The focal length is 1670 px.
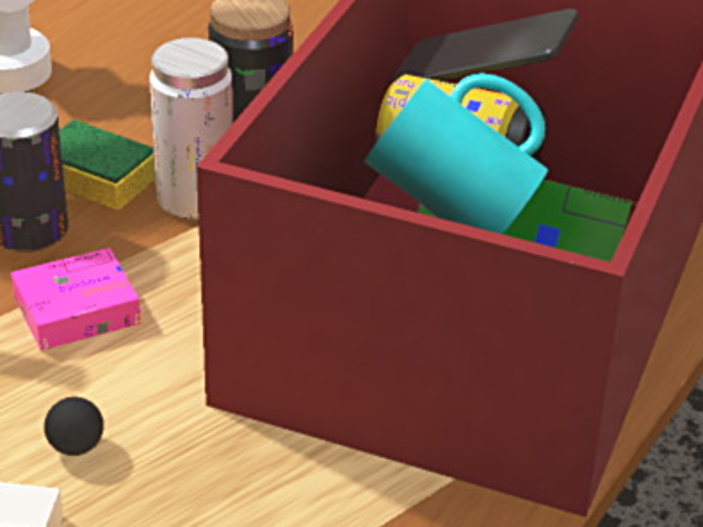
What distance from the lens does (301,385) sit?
1.23 meters

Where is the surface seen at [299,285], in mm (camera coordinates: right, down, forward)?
(-36, 15, 1169)

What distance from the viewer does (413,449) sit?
48.00 inches

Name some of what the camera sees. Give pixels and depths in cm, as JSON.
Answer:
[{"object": "can", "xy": [22, 171], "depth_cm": 136.8}, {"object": "mug", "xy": [461, 155], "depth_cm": 120.3}, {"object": "jar", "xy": [187, 116], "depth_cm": 139.1}, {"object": "sponge", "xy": [104, 164], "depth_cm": 146.5}]

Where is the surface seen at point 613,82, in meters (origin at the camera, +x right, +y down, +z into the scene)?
(0.226, -0.156, 1.433)

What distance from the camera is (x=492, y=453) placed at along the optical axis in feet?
3.91

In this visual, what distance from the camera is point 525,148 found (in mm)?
1238

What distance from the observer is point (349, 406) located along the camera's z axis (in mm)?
1219

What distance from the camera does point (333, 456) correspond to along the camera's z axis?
4.058 ft

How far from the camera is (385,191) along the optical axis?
149.8 cm

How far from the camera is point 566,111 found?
1.47m
